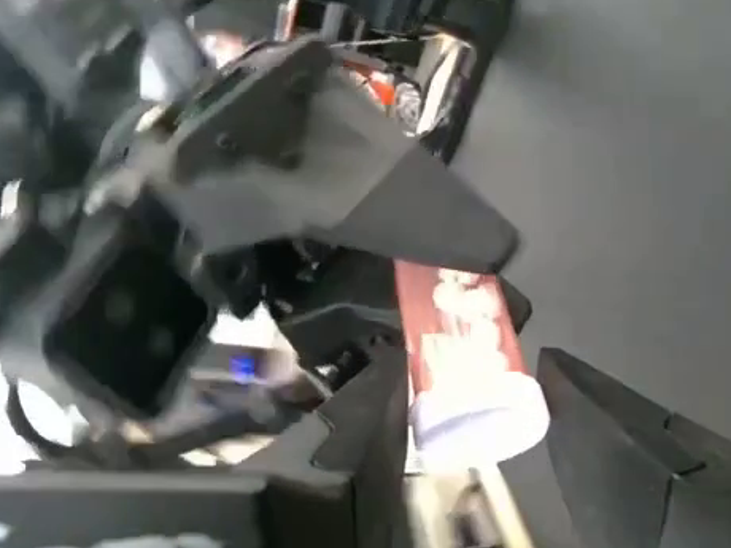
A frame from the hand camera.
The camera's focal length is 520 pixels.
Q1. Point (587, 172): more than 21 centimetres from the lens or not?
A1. yes

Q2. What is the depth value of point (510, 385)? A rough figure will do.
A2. roughly 10 centimetres

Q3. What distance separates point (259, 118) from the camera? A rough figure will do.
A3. roughly 13 centimetres

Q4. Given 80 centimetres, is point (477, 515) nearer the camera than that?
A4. yes

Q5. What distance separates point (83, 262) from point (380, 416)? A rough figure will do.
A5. roughly 11 centimetres

